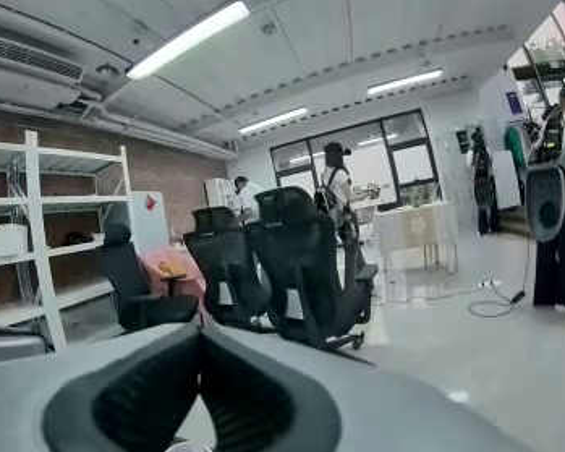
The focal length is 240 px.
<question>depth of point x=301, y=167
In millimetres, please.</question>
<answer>5007</answer>
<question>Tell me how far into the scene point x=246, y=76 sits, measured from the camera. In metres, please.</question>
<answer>3.024</answer>
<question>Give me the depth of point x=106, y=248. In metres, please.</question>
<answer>1.531</answer>
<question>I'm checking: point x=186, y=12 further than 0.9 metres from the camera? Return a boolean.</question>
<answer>True</answer>
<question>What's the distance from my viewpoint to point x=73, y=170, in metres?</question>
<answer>1.970</answer>
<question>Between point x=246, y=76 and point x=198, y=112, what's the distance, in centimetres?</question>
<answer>116.4</answer>
